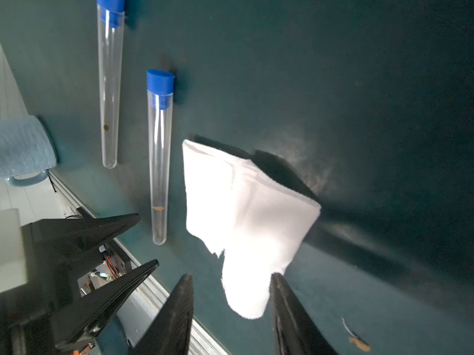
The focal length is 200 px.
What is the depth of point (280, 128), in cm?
9.9
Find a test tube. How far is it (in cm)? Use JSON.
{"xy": [159, 79], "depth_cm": 12.1}
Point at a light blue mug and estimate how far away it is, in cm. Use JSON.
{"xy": [15, 142], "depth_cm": 34.8}
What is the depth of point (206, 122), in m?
0.128
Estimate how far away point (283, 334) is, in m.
0.066
